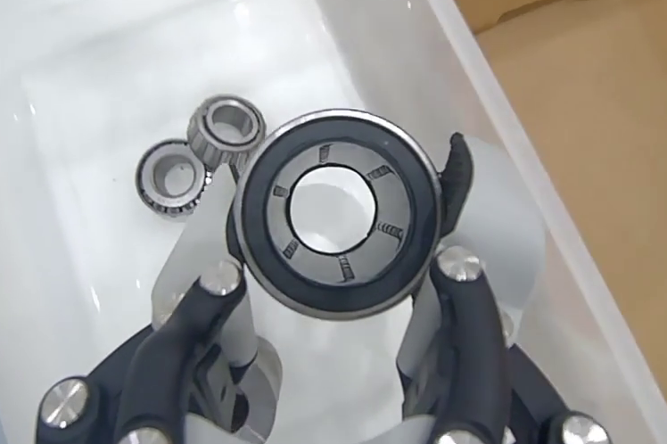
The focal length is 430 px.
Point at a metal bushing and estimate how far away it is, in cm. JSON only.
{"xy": [226, 126], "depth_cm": 20.7}
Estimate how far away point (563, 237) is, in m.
0.121
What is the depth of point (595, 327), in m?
0.118
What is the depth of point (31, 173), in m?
0.216
